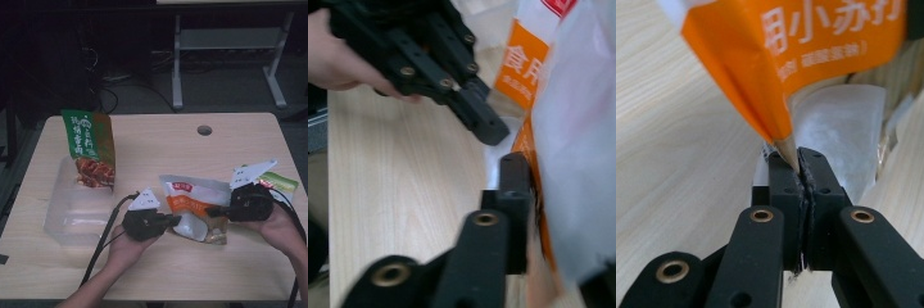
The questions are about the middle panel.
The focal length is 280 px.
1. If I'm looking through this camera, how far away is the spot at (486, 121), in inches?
~6.7 in
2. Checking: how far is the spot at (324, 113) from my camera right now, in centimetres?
~133.1 cm
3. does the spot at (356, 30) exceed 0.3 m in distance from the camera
no
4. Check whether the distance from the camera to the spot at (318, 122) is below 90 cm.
no
